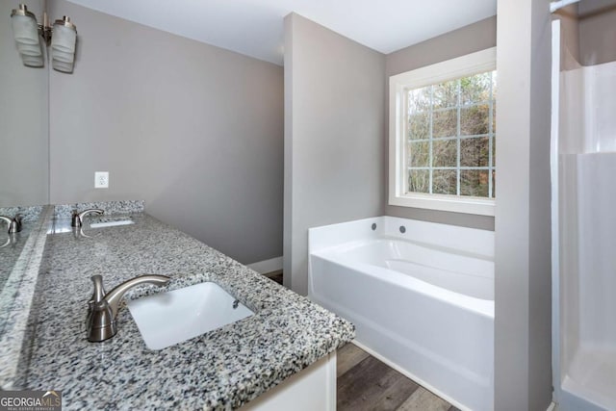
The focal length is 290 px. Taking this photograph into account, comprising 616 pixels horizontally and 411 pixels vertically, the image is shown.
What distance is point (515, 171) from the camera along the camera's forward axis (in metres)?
1.19

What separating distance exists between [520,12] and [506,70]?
217mm

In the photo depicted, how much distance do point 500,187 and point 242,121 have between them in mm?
2393

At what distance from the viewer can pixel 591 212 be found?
1.51 metres

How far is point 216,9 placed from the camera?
209 cm

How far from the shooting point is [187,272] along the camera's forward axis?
97 cm

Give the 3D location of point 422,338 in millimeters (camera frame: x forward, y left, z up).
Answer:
(1628, -648, -754)

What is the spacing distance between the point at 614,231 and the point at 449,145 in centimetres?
133

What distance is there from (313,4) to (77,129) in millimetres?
1896

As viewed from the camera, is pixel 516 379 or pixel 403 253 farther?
pixel 403 253

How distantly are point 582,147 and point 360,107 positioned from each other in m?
1.63

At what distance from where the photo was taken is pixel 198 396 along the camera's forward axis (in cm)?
45

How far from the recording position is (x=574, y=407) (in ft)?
4.31

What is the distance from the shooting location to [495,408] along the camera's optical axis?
1.32m

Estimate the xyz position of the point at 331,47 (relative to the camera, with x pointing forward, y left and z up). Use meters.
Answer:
(2.40, -0.20, 1.32)

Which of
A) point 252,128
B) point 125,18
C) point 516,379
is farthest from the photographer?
point 252,128

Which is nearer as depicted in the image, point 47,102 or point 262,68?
point 47,102

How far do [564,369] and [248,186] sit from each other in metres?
2.69

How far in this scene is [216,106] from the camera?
2.73 metres

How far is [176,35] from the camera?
247cm

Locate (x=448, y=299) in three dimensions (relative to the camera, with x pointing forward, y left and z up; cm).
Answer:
(152, -74, -50)

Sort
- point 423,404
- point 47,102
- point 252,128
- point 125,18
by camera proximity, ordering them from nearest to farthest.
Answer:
point 423,404, point 47,102, point 125,18, point 252,128

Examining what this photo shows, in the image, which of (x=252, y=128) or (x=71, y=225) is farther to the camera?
(x=252, y=128)
